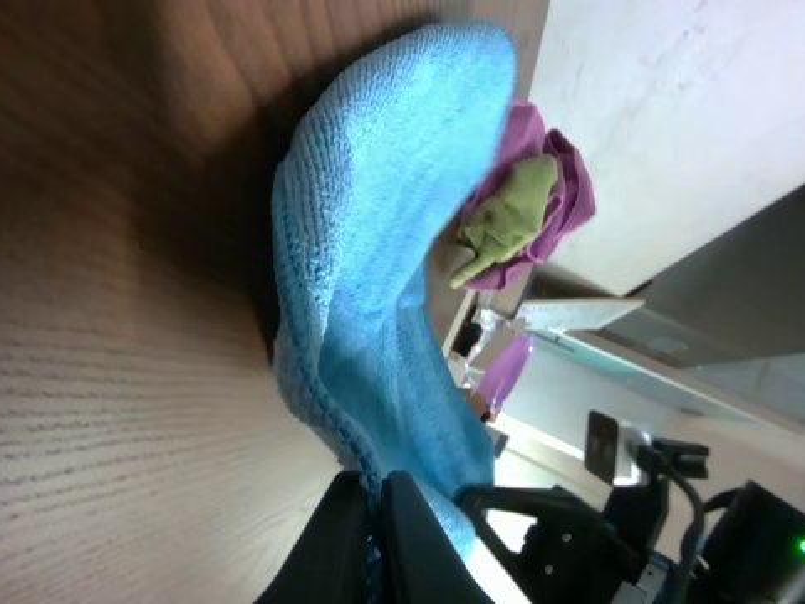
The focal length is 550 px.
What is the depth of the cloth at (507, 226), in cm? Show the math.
Real size ≈ 6.2 cm
Edges: (481, 204), (526, 243)
Size in pixels = √((526 - 481)² + (243 - 204)²) = 60 px
Depth = focal length · real size / size in pixels = 550 · 6.2 / 60 = 56.8 cm
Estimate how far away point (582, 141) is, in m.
0.805
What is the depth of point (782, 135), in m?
0.619
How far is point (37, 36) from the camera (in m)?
0.077
